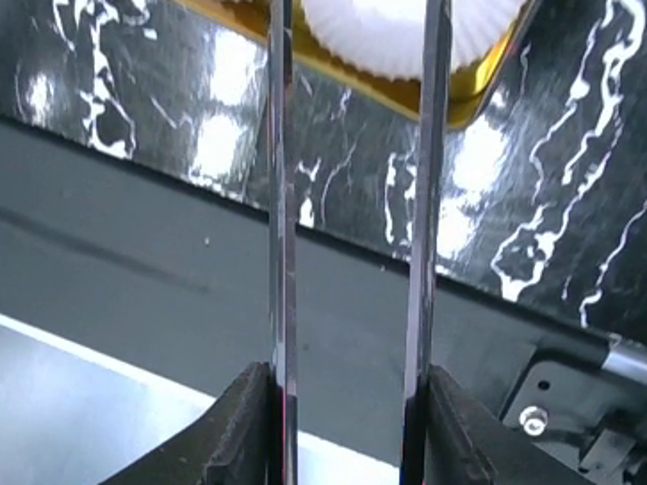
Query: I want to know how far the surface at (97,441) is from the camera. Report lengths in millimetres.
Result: 451 mm
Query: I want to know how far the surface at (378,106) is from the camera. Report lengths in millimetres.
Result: 313 mm
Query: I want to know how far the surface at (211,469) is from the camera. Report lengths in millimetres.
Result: 89 mm
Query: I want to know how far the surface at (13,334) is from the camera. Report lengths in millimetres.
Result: 428 mm
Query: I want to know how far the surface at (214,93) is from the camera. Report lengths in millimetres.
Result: 332 mm
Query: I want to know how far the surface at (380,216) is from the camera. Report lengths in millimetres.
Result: 334 mm
